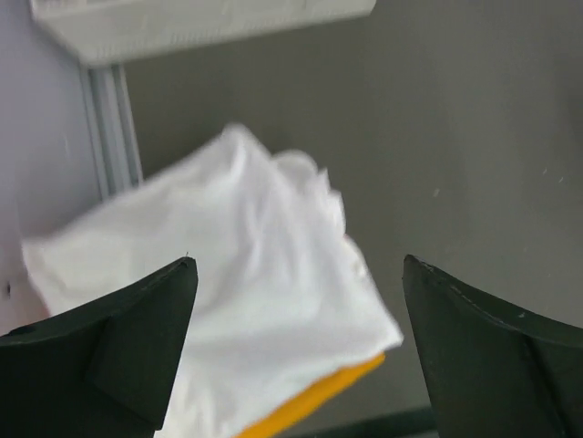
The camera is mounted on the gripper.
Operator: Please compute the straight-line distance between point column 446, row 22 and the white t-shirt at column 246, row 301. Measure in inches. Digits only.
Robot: 15.1
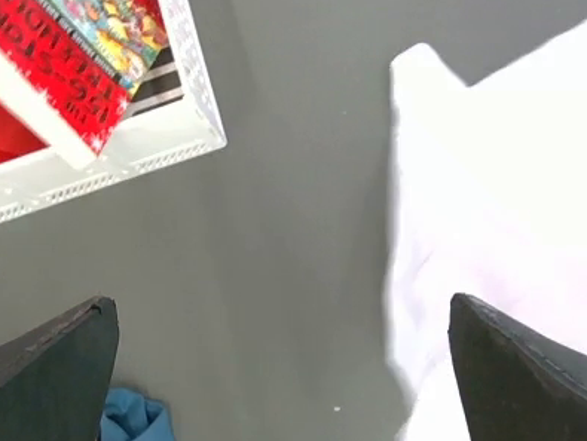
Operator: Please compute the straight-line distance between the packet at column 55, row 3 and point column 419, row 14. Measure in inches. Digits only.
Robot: 10.7
